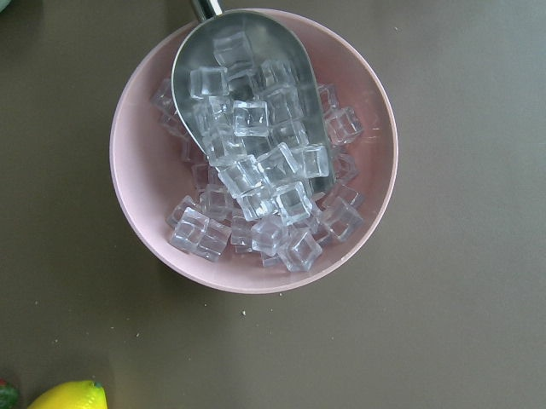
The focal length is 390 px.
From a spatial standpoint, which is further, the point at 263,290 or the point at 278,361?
the point at 278,361

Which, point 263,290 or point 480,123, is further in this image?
point 480,123

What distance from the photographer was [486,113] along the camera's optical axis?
373mm

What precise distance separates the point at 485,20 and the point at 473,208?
183 millimetres

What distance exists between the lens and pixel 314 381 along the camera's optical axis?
358 mm

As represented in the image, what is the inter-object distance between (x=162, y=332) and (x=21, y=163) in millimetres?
205

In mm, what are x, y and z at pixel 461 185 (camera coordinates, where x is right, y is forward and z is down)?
(175, 369, -17)

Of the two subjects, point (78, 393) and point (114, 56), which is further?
point (114, 56)

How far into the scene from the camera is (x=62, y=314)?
14.14 inches

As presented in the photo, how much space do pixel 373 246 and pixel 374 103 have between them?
5.45 inches

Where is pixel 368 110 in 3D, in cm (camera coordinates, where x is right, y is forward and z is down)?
(7.1, 29.9, -7.0)

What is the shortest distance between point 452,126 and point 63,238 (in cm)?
37.7

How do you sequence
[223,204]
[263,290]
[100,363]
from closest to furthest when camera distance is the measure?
[263,290], [223,204], [100,363]

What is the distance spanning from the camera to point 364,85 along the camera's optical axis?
0.287m

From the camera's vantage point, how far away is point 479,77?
0.375m

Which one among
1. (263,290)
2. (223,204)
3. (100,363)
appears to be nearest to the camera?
(263,290)

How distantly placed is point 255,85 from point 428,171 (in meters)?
0.188

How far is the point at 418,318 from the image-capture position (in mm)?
362

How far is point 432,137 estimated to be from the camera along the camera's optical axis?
1.219 ft

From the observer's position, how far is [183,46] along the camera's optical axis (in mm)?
260

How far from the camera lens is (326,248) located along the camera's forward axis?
11.59 inches

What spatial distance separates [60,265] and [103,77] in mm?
180

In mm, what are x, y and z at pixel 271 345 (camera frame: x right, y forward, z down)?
(-2, 359, 130)
